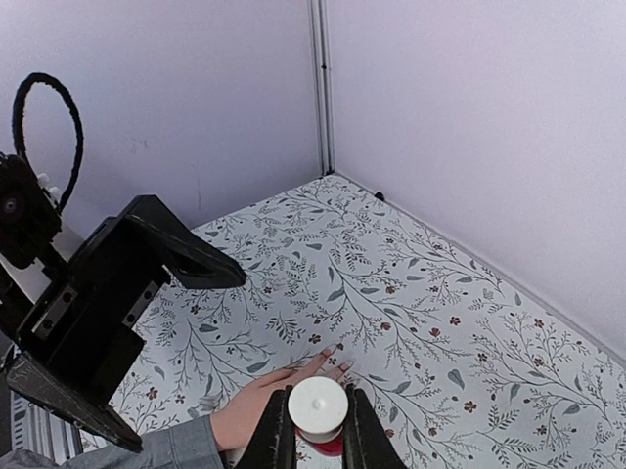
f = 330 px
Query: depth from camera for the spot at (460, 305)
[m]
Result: It's about 0.486 m away.
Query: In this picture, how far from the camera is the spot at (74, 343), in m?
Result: The spot at (74, 343) sits about 0.144 m away.
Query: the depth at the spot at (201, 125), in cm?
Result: Estimated at 67.1 cm.
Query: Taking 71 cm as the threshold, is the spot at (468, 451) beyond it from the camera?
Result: no
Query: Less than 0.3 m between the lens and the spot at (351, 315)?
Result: no
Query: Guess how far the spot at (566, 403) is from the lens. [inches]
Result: 12.6 in, roughly.
